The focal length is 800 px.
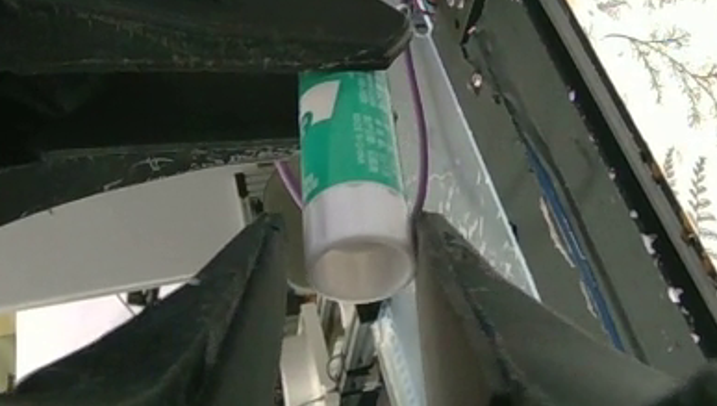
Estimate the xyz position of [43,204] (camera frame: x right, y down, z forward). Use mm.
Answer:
(-69, 0, 175)

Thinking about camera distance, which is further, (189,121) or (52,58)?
(189,121)

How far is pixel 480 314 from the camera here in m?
0.09

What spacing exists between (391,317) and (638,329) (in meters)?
0.46

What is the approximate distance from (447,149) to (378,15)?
43.7 centimetres

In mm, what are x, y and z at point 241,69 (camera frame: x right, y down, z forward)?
(-23, -27, 158)

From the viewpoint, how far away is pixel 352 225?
13.5 cm

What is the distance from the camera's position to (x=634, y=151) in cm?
36.9

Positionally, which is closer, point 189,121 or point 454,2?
point 189,121

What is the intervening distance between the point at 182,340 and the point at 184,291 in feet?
0.06

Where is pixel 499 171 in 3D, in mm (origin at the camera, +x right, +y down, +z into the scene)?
(90, -21, 513)

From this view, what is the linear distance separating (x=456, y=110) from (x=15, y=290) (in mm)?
2123

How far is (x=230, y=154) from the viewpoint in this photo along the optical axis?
177 mm

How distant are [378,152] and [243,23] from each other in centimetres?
3.7

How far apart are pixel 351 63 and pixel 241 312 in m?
0.08

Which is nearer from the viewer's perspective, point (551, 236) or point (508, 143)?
point (551, 236)

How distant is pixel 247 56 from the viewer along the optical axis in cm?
15.6

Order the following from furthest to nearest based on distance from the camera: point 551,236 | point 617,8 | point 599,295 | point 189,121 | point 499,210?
point 499,210 → point 551,236 → point 599,295 → point 617,8 → point 189,121

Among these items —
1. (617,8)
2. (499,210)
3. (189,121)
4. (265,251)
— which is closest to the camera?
(265,251)

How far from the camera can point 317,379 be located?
3.680ft

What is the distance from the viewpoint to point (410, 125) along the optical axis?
0.68 meters

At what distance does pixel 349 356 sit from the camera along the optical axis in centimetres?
97.7

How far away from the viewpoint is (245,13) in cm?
15.7
